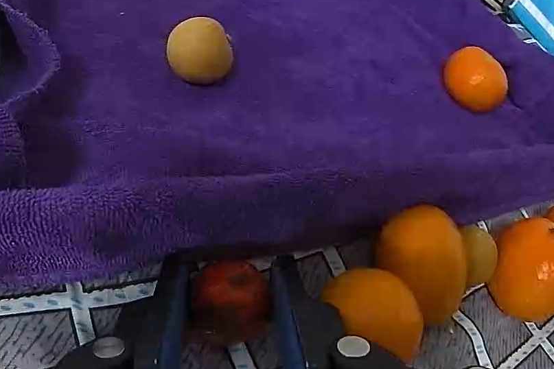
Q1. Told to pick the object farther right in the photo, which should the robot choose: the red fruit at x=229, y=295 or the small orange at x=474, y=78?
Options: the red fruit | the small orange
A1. the small orange

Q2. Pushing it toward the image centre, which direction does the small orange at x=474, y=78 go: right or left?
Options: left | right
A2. left

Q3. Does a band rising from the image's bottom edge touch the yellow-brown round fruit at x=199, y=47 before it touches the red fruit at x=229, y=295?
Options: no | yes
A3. no

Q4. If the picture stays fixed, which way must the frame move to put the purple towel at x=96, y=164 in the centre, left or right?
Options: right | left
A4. left

